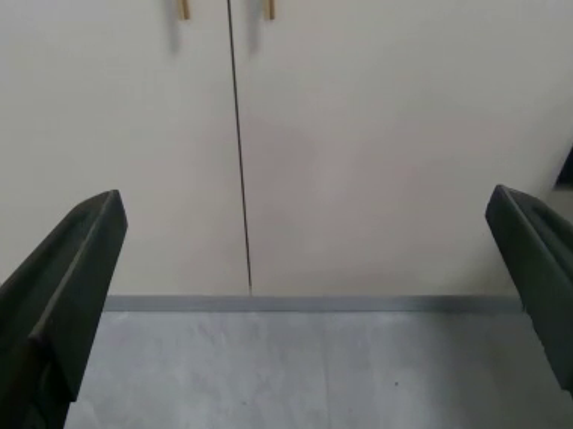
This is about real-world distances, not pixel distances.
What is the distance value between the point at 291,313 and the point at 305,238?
229 millimetres

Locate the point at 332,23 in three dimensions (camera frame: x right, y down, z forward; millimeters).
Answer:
(45, -189, 490)

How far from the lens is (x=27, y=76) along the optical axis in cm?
52.3

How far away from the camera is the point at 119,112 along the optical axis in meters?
0.55

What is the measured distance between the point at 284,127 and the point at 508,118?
0.841 ft

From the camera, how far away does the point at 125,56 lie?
0.51 metres

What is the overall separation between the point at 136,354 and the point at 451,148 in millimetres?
587

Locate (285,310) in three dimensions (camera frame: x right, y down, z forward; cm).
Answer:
(-0.3, 17.3, 87.2)

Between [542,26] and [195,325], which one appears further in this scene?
[195,325]

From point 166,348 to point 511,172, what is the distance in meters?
0.59

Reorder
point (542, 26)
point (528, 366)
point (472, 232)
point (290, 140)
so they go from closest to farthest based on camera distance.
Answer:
1. point (542, 26)
2. point (290, 140)
3. point (472, 232)
4. point (528, 366)

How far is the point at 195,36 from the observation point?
49.7cm

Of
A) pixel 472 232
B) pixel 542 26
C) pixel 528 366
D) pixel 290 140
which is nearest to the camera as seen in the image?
pixel 542 26

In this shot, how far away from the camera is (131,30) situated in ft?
1.61

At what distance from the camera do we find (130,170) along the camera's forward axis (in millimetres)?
610

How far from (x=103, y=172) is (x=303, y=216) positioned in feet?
0.87

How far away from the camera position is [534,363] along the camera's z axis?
0.80m

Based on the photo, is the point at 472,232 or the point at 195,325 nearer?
the point at 472,232

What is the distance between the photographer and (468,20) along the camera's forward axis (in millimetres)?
491

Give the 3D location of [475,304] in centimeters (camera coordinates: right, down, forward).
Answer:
(33.2, 16.0, 86.8)

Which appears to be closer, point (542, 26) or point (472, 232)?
point (542, 26)

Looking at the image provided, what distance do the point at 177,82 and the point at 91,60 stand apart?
0.09 meters

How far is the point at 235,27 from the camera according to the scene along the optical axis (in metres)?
0.49
